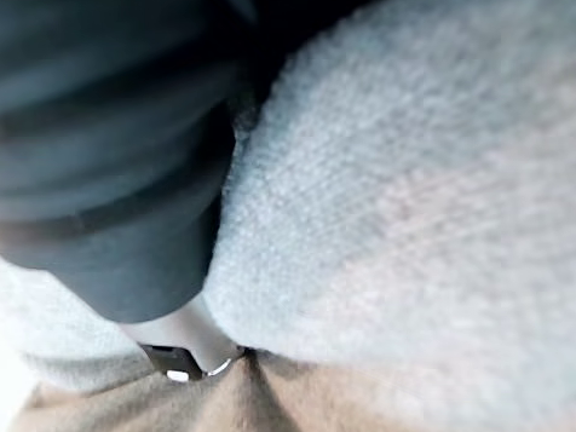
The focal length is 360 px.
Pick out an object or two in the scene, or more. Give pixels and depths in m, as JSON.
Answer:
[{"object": "cushion", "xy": [462, 208], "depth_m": 0.053}]

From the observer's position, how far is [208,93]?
56 millimetres

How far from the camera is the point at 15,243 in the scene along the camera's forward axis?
6.0cm

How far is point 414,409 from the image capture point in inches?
2.65

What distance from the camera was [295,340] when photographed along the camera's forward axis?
7.9cm

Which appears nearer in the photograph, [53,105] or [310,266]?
[53,105]

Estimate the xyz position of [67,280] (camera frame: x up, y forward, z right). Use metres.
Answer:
(-0.013, 0.069, -0.044)

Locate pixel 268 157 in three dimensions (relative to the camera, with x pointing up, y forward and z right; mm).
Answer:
(11, 68, -4)

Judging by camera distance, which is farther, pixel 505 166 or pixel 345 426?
pixel 345 426

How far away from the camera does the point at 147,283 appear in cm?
7.4

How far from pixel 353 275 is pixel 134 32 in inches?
1.98

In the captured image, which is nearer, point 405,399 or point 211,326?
point 405,399

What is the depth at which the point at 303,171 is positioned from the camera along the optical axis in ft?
0.209

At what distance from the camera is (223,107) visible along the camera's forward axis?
0.234ft

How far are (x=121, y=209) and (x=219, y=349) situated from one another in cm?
5.6

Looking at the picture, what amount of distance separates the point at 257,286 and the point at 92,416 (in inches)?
2.87

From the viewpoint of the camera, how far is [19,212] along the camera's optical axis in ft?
0.188
